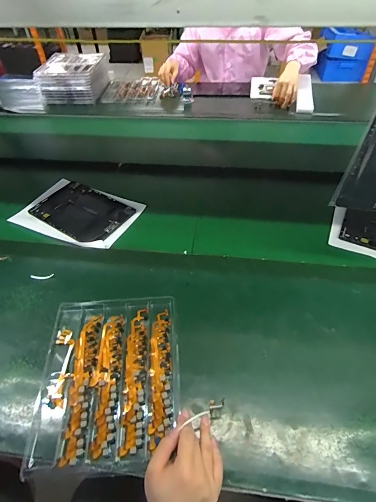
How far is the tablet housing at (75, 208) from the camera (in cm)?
76.9
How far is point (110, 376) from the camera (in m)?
0.491
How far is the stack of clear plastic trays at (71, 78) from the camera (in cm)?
122.3
